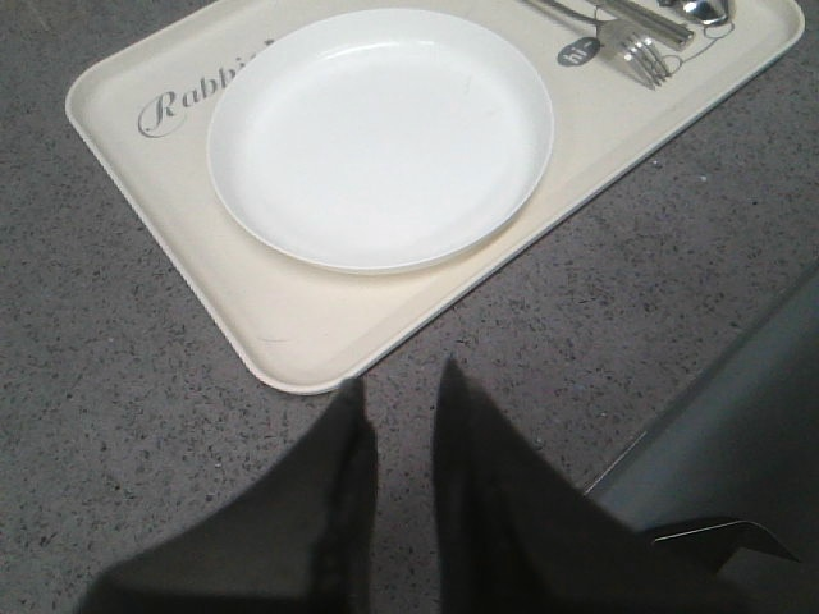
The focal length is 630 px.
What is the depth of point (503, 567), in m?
0.069
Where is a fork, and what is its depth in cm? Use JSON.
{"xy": [618, 35], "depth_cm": 38.1}
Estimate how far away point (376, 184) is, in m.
0.334
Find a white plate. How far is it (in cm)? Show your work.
Position in the image: (385, 134)
Endpoints: (209, 140), (552, 140)
Size in pixels = 552 - 209 = 343 px
Real size ~ 18.1 cm
Depth = focal length * real size / size in pixels = 630 * 18.1 / 343 = 33.2 cm
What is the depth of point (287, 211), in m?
0.329
